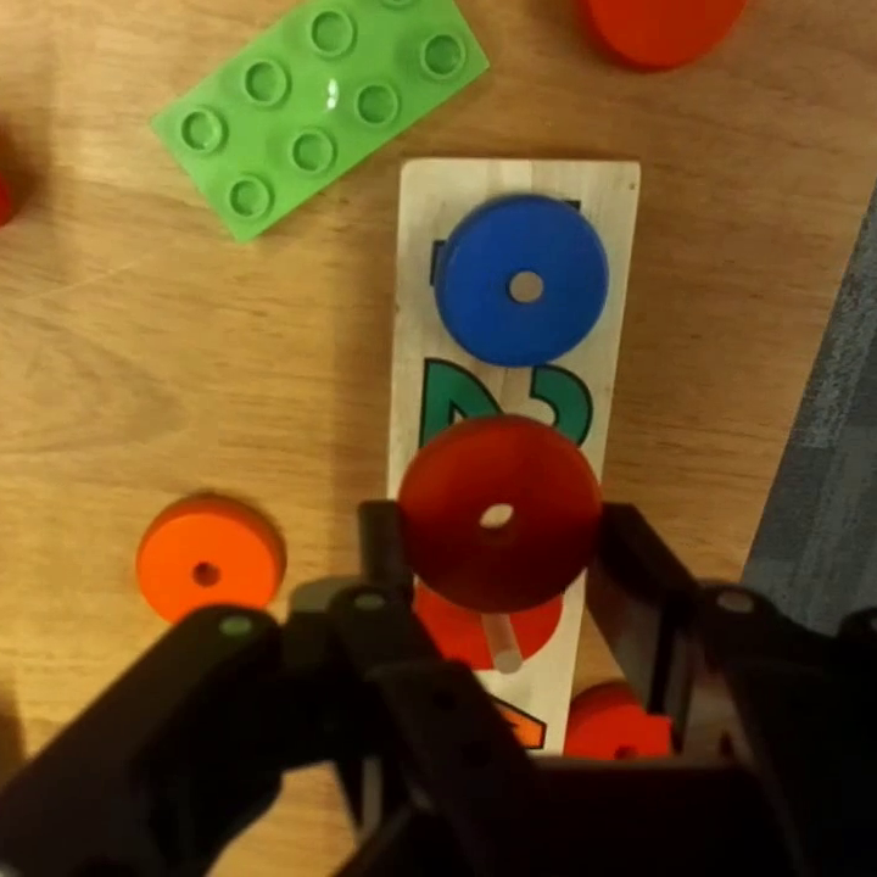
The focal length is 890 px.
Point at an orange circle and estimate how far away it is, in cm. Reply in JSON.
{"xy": [213, 558], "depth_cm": 23.4}
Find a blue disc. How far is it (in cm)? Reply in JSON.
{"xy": [526, 235], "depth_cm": 19.2}
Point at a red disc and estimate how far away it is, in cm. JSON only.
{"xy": [500, 491], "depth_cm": 15.9}
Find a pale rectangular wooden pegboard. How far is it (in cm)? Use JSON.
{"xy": [446, 184], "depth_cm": 19.9}
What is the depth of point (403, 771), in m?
0.091
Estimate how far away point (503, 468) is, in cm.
15.8
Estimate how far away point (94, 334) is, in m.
0.220
